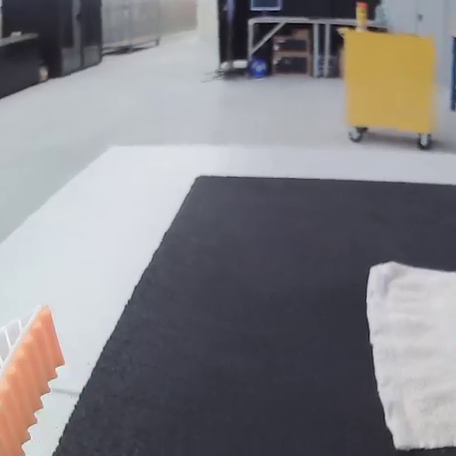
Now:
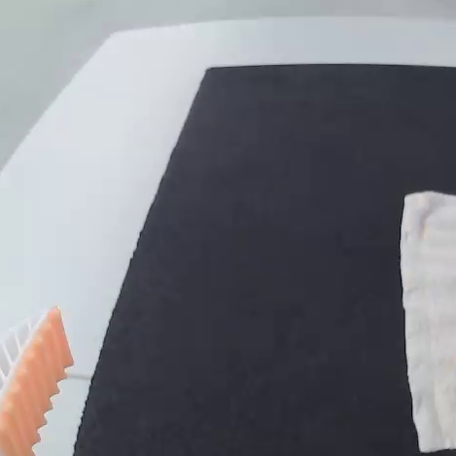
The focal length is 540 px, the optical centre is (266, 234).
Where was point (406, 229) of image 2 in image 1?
[372, 289]
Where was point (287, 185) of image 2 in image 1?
[268, 257]
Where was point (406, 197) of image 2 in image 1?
[372, 268]
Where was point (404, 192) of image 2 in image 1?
[373, 263]
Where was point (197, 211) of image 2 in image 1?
[187, 269]
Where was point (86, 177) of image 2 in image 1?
[87, 247]
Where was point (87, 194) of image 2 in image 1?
[87, 258]
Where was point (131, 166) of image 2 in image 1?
[129, 243]
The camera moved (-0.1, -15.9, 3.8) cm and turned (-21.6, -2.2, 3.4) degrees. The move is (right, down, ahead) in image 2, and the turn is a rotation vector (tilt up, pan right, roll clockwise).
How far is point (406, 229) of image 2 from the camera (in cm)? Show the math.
Same point in image 1: (372, 289)
Lens distortion: too large to triangulate
Depth ≈ 49.7 cm
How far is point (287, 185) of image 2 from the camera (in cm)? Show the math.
Same point in image 1: (268, 257)
Lens distortion: small
Corrected for the turn = (268, 257) rotated by (21.6, 2.2, -3.4) degrees = (285, 46)
Disparity in y = 46 - 185 = -139 px
Pixels from centre = 46 - 234 = -188 px
Depth = (focal length × move down - pixels from centre × move ahead) / disparity = (540 × (-15.9) - (-188) × 3.8) / (-139) = (-8586 - (-714.4)) / (-139) = -7871.6 / (-139) = 56.6 cm
